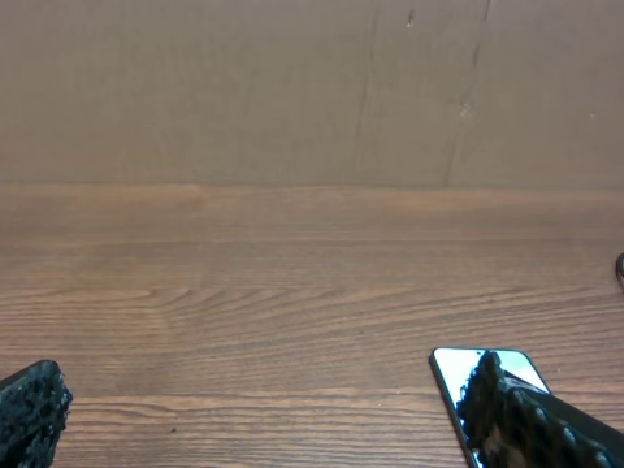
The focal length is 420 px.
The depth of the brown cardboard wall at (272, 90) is 22.3 inches.
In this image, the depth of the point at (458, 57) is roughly 22.9 inches.
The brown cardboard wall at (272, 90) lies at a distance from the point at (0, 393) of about 21.4 inches.
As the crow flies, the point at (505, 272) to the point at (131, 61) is 20.1 inches.
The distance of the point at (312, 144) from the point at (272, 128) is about 2.5 inches.
